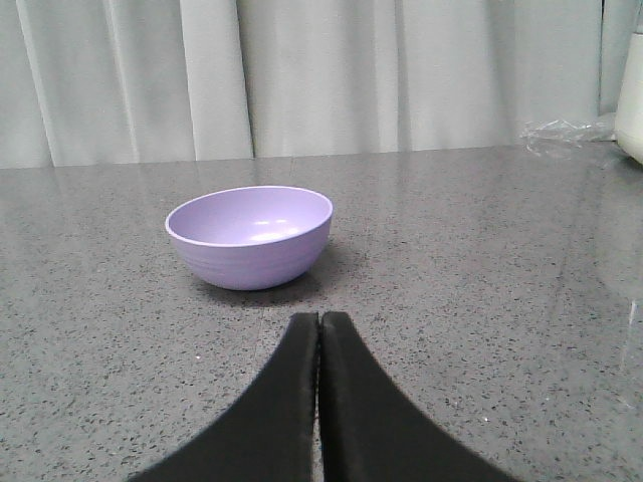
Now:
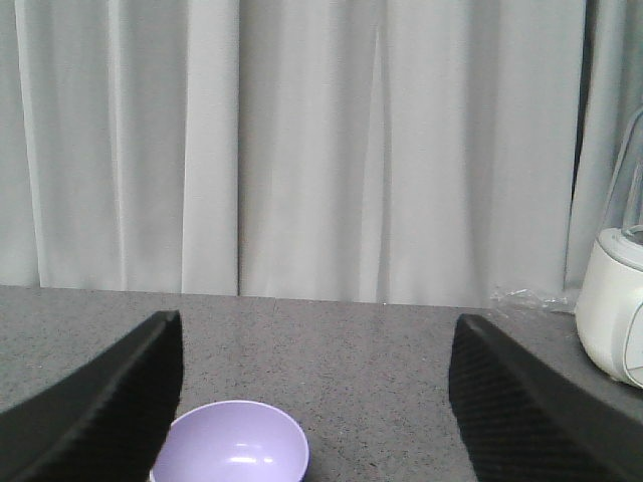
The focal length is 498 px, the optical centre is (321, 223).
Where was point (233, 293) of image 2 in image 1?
[248, 155]
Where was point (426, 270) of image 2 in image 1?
[448, 112]
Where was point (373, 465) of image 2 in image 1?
[404, 243]
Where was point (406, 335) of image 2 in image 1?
[432, 167]
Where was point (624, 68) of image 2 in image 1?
out of view
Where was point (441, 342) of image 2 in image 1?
[470, 168]
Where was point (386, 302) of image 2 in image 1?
[409, 150]
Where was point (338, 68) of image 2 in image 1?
out of view
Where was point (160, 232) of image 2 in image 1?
[166, 96]
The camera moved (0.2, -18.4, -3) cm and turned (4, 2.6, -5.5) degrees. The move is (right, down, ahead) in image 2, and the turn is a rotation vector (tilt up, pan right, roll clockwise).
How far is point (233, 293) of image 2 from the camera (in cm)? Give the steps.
Match in image 1: (248, 155)
Lens distortion: small
With the camera's turn undone = (248, 155) rotated by (-4, -2.6, 5.5) degrees = (231, 182)
Parallax in y = 182 - 293 = -111 px
Pixels from centre = 182 - 223 = -41 px
Depth = (focal length * move down - pixels from centre * move ahead) / parallax = (498 * (-18.4) - (-41) * (-3)) / (-111) = (-9163.2 - 123) / (-111) = -9286.2 / (-111) = 83.7 cm
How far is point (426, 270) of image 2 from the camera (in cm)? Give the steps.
Match in image 1: (448, 112)
Lens distortion: small
With the camera's turn undone = (448, 112) rotated by (-4, -2.6, 5.5) degrees = (431, 160)
Parallax in y = 160 - 270 = -110 px
Pixels from centre = 160 - 223 = -63 px
Depth = (focal length * move down - pixels from centre * move ahead) / parallax = (498 * (-18.4) - (-63) * (-3)) / (-110) = (-9163.2 - 189) / (-110) = -9352.2 / (-110) = 85.0 cm
